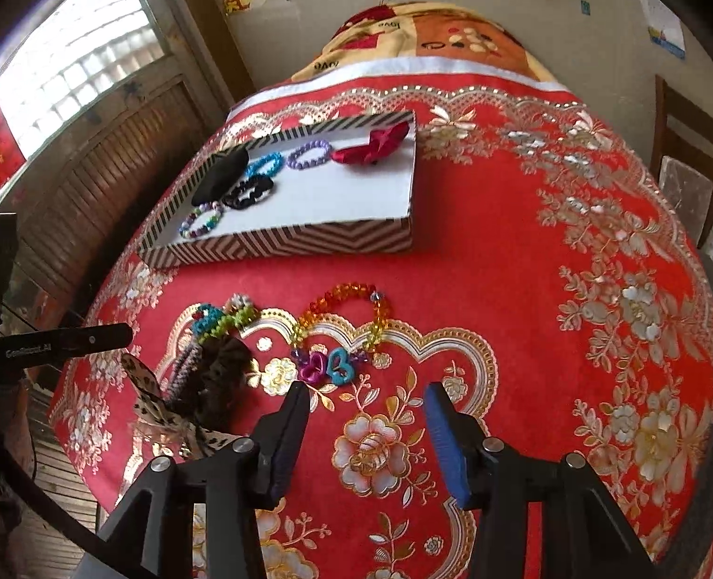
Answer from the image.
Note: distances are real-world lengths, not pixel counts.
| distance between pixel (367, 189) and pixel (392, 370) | 18.8 cm |
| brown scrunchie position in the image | (222, 368) |
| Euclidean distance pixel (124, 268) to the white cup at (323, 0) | No white cup in this image |
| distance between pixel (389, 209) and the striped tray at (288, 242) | 9.5 cm |
